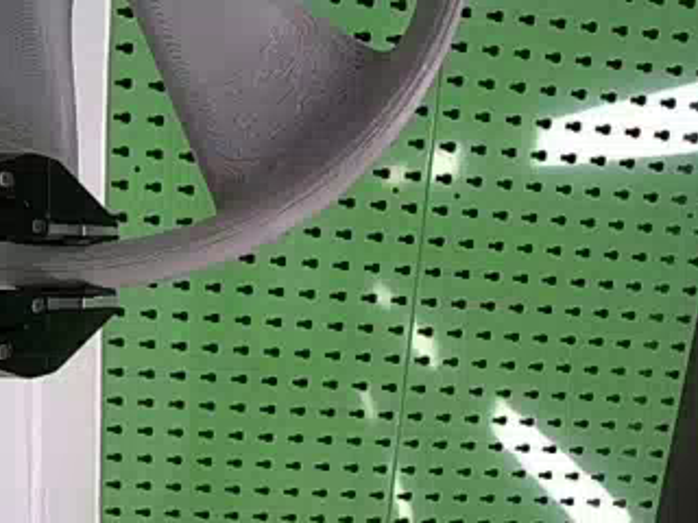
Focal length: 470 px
which nearer point [380, 487] vs point [166, 171]: Point [166, 171]
depth at point [197, 388]: 73.9 centimetres
camera range to point [332, 406]: 77.8 centimetres
point [371, 284] depth estimate: 76.4 centimetres
